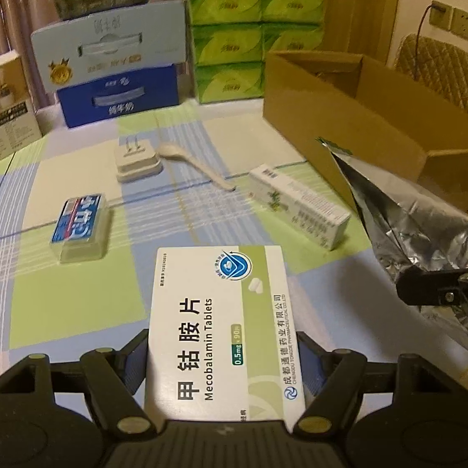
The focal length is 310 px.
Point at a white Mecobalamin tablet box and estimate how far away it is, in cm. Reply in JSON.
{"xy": [223, 351], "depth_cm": 13.1}
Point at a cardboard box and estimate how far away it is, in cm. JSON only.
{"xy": [346, 98], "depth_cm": 28.9}
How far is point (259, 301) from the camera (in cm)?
14.7
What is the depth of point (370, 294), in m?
0.280
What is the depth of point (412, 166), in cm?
23.8
